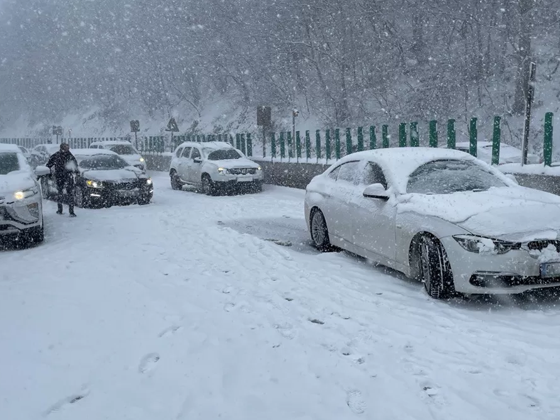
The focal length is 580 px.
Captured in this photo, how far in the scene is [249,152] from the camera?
24918 millimetres

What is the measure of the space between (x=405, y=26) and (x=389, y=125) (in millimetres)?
6865

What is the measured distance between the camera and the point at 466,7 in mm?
28937

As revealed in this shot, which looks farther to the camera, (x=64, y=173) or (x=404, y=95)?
(x=404, y=95)

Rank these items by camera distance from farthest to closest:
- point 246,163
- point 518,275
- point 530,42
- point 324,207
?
point 530,42 → point 246,163 → point 324,207 → point 518,275

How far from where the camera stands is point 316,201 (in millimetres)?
9132

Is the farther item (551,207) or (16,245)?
(16,245)

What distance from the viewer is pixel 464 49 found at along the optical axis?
2994 cm

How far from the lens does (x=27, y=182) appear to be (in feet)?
32.4

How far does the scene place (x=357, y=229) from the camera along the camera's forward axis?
7.79m

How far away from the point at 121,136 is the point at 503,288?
191ft

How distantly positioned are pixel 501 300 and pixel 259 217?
291 inches

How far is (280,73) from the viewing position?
3823 centimetres

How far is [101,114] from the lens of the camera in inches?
2719

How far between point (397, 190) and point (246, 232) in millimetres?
4253

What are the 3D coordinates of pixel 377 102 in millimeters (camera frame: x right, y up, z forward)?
(5514, 6061, 33082)

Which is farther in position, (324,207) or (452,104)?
(452,104)

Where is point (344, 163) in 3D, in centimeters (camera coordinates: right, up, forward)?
(97, 70, 886)

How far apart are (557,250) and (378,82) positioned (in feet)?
89.5

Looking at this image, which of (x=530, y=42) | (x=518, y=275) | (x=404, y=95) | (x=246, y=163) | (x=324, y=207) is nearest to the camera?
(x=518, y=275)

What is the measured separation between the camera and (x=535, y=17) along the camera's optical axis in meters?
27.8

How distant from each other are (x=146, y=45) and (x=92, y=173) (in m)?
43.7

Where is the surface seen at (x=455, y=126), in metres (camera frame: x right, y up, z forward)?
(8.91, 4.24, 29.58)
